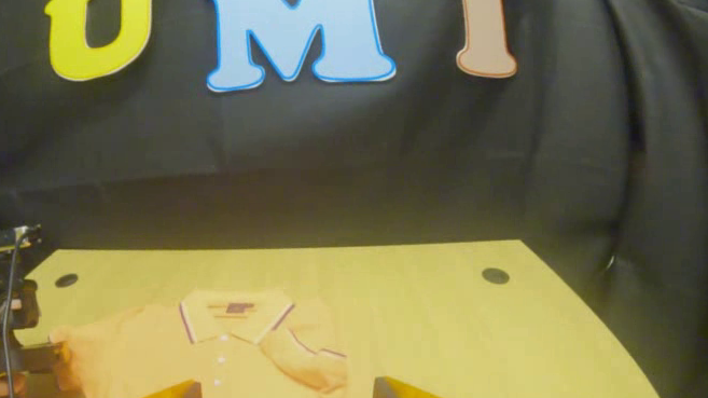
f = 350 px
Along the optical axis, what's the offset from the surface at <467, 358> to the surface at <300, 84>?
Around 213 mm.
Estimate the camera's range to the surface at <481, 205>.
Around 713 mm.
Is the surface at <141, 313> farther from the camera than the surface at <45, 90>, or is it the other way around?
The surface at <45, 90>.
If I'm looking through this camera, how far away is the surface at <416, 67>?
Around 608 mm.
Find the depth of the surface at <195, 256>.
Around 626 mm.
